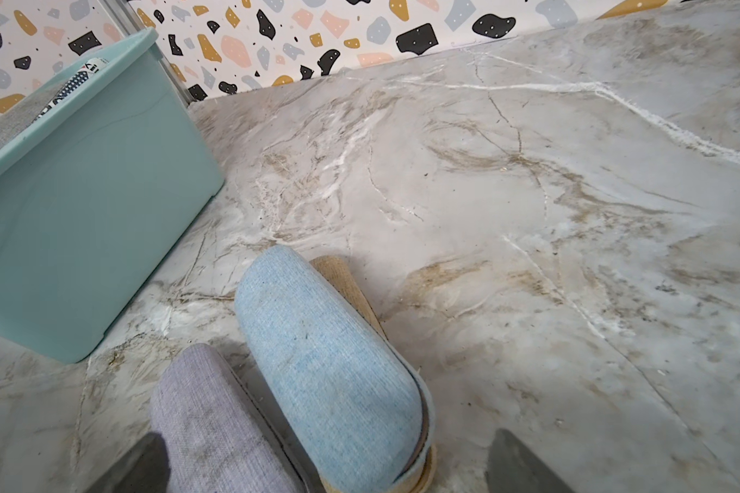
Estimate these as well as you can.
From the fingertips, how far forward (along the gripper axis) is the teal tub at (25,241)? About 211 millimetres along the axis.
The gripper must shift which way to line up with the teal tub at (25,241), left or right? I'd say left.
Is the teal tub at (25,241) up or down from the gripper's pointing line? Move the gripper down.
